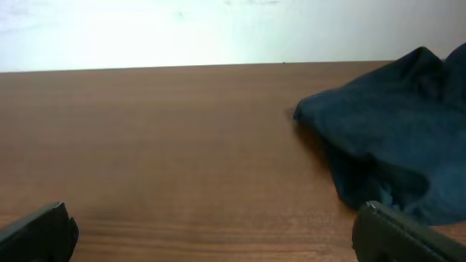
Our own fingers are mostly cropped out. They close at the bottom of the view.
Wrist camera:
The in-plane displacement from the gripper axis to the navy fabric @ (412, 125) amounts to 0.201 m right and 0.042 m down.
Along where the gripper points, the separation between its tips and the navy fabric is 0.210 m.
